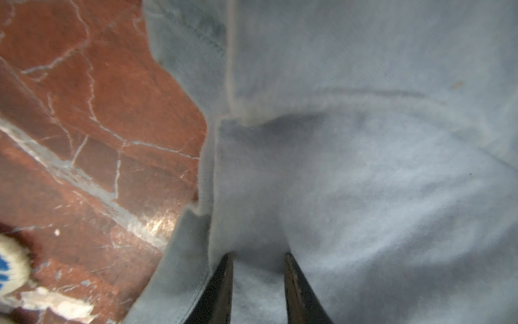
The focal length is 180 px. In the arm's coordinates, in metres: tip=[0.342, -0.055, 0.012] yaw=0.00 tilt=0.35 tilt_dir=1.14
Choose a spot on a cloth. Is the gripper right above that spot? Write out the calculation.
Cloth: pixel (371, 173)
Where the gripper would land: (256, 266)
Offset right in the image ~ 0.052 m
Offset up in the image ~ 0.046 m
Image right, in the arm's axes = (cos(yaw), sin(yaw)) = (cos(0.00), sin(0.00)) = (1.000, 0.000)
Image up, in the arm's axes = (-sin(yaw), cos(yaw)) = (0.000, 1.000)
Move = offset right * image right + offset up * image up = 0.052 * (1.000, 0.000) + 0.046 * (0.000, 1.000) = (0.052, 0.046) m
Target = tip + move = (0.342, -0.055) + (0.052, 0.046) = (0.394, -0.009) m
Length of the move = sqrt(0.052**2 + 0.046**2) = 0.069 m
Lined up (within 0.02 m)? 0.069 >= 0.02, so no
